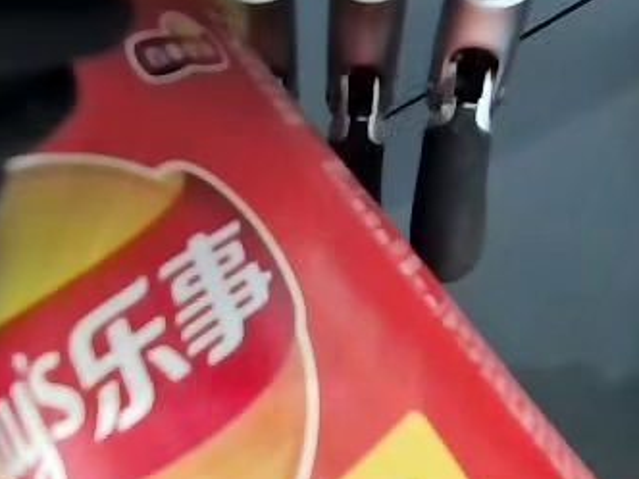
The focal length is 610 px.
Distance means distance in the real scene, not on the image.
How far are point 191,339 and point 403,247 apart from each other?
1.24 inches

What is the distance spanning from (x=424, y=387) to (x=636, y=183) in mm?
253

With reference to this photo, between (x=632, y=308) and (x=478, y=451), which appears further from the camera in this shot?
(x=632, y=308)

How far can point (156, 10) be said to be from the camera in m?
0.085

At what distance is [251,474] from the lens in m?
0.070

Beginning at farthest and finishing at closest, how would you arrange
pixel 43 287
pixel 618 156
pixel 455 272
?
pixel 618 156 → pixel 455 272 → pixel 43 287

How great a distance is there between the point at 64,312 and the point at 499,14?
0.088 metres

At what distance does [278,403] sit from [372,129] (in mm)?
90

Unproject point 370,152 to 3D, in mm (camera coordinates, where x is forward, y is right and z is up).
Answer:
(150, 13, 22)

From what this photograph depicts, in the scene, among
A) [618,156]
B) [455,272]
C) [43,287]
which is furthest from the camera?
[618,156]

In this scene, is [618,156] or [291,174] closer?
[291,174]

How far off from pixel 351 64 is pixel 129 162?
74 mm

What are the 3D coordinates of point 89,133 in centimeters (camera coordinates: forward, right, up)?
(7.6, -2.9, 1.3)

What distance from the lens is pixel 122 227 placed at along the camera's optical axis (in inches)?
2.91

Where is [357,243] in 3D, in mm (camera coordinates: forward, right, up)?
(80, 5, 0)

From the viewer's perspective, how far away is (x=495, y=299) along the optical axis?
30.0cm

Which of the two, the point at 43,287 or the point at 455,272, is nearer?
the point at 43,287

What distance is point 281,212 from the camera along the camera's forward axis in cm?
7.8

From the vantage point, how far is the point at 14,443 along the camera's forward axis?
74 millimetres

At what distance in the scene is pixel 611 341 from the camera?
0.956 ft

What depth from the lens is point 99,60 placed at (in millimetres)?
78

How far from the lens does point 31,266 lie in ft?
0.239

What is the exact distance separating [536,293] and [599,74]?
107 mm
